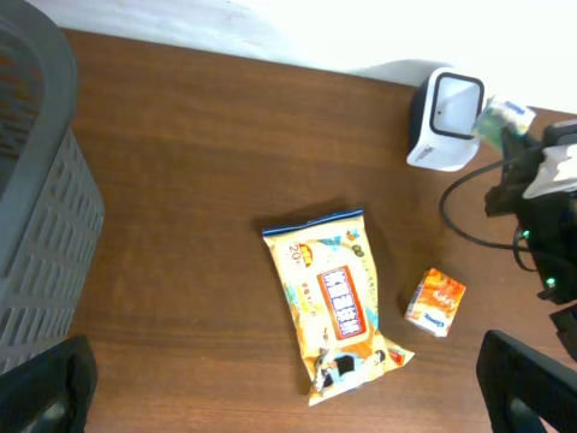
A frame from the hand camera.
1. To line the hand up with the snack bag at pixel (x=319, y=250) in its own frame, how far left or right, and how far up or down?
It's 0.036 m right and 0.185 m down in the gripper's frame.
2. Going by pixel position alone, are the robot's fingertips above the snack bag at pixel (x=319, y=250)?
No.
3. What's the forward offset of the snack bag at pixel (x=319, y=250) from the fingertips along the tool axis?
Estimated 0.358 m.
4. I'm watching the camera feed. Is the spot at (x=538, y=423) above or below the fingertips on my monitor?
In the shot, the spot at (x=538, y=423) is below the fingertips.
